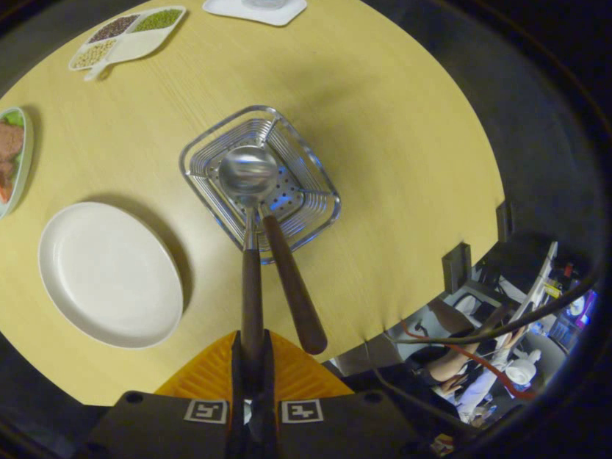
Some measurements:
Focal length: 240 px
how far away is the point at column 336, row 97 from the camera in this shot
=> 24.5 cm
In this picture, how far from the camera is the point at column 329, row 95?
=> 24.3 cm
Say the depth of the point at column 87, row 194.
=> 19.0 cm
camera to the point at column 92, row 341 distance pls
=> 21.5 cm
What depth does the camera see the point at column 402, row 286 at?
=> 30.4 cm
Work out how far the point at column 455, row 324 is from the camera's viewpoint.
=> 94.6 cm
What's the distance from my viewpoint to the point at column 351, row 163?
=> 26.2 cm
